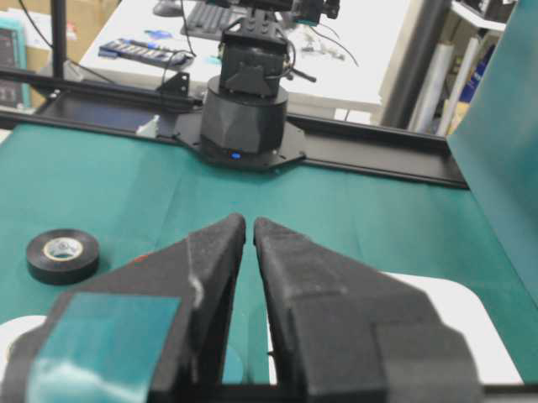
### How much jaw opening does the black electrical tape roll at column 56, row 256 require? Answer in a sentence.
Side to side, the width of the black electrical tape roll at column 56, row 256 is about 6.5cm.

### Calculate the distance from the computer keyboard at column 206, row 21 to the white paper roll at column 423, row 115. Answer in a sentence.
Measured point to point, the computer keyboard at column 206, row 21 and the white paper roll at column 423, row 115 are 167.5cm apart.

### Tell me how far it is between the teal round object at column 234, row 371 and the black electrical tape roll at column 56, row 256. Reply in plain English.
Straight-line distance, the teal round object at column 234, row 371 to the black electrical tape roll at column 56, row 256: 22.4cm.

